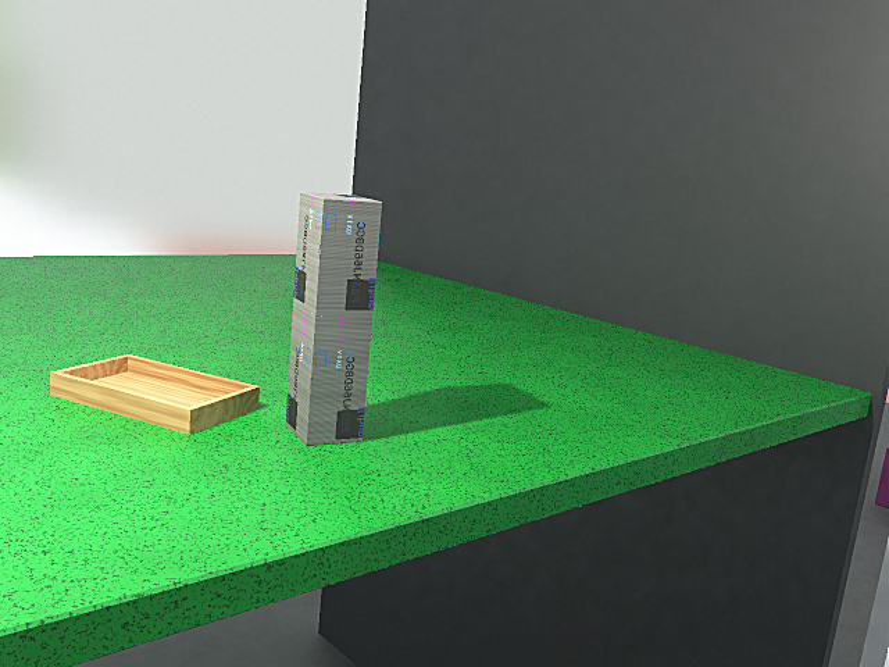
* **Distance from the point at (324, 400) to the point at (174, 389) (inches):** 6.6
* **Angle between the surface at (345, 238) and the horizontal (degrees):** 90
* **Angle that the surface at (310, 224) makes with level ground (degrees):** 90
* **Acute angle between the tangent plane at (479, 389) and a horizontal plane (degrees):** 0
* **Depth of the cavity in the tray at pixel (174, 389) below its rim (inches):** 0.6
